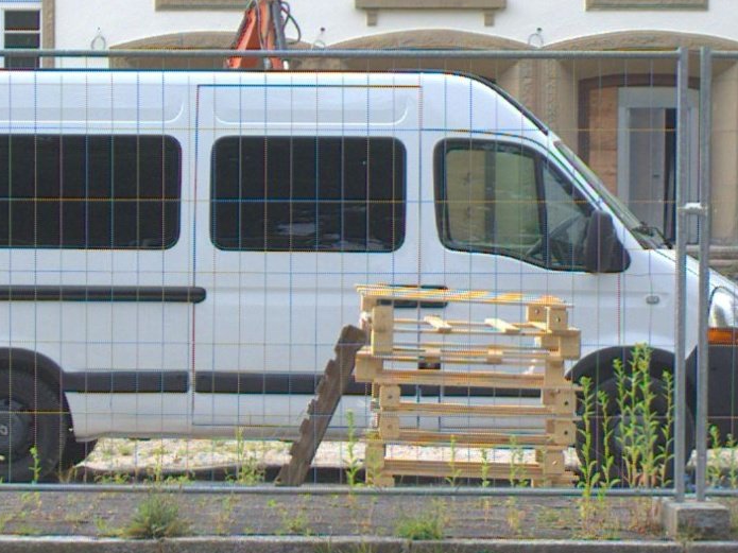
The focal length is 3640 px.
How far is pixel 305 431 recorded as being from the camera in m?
20.7

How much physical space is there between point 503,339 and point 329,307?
3372mm

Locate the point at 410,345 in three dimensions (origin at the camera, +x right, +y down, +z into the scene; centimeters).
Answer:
(20, 33, 1744)

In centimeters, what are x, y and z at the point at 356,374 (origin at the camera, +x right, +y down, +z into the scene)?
(-8, 55, 2064)

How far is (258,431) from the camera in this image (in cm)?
2073

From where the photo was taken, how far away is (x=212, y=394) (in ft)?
67.9

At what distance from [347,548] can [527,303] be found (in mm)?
3331

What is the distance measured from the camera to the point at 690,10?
48963mm

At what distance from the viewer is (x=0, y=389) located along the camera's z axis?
20.8 meters

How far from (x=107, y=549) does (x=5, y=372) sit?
6.26m

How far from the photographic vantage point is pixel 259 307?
67.9 feet

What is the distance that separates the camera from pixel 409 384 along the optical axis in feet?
57.4

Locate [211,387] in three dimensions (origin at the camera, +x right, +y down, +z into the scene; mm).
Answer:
(-894, 632, 20704)

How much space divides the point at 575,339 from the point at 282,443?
143 inches

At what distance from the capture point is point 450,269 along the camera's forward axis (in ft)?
67.7

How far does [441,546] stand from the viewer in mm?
14783
